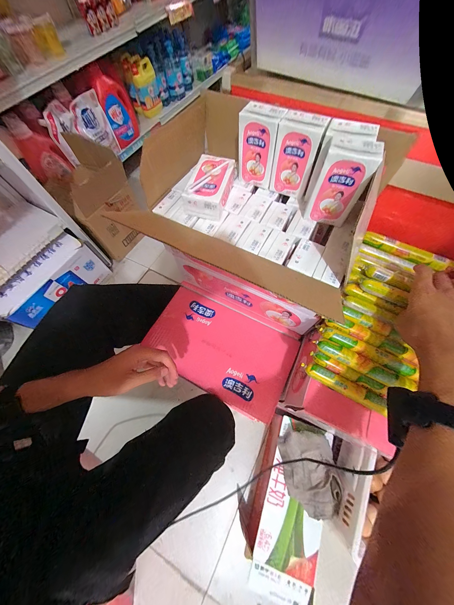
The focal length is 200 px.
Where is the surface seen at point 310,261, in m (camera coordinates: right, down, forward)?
(0.129, -0.063, 0.310)

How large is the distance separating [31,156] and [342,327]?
1312 mm

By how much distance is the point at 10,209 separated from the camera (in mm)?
826

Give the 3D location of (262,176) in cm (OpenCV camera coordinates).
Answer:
(6.7, -23.4, 37.6)

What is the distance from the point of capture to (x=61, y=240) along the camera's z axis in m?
0.798

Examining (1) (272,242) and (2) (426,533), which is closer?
(2) (426,533)

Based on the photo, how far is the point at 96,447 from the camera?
0.698m

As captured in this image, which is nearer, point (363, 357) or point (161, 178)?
point (363, 357)

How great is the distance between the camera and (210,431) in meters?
0.427

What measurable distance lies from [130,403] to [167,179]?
0.777m

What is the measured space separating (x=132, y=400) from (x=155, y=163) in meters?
0.790

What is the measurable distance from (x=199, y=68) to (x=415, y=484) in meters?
2.203

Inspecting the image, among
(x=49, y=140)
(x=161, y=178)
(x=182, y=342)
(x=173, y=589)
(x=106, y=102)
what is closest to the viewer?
(x=161, y=178)

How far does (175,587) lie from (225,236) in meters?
0.963

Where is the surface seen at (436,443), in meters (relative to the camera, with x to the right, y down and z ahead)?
(0.191, 0.128, 0.184)

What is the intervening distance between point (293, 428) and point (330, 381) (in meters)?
0.382

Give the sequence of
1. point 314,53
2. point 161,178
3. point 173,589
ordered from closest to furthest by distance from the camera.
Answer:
point 314,53 → point 161,178 → point 173,589

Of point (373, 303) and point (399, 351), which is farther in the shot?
point (373, 303)

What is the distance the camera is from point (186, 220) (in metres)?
0.360

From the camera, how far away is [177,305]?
0.544 m

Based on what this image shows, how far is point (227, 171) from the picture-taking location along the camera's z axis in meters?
0.347

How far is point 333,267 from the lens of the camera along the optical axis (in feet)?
1.005

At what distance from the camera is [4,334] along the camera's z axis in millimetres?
841
